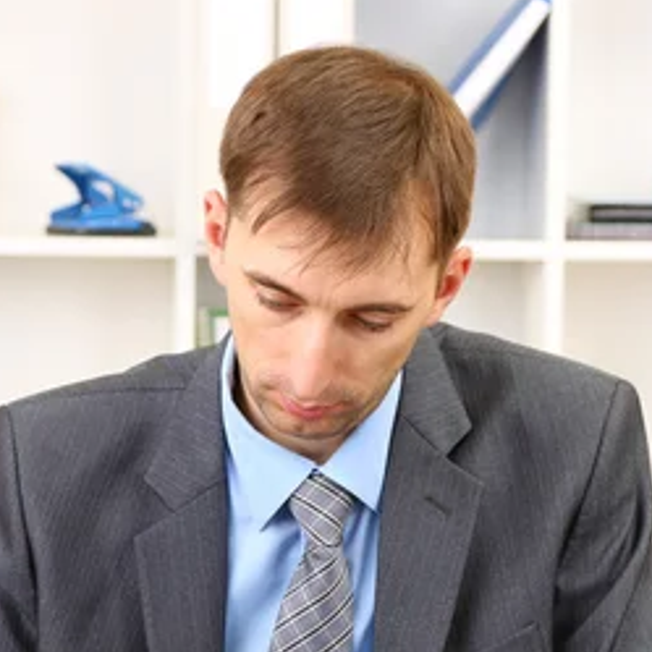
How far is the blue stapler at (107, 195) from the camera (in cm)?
308.2
